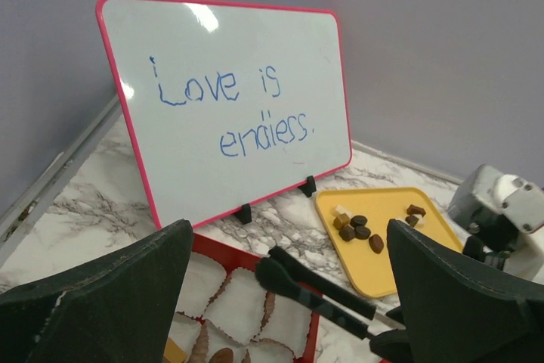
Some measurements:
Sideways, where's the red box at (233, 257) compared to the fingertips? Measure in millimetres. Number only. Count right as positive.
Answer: -85
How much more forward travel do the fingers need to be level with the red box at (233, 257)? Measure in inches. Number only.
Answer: 4.9
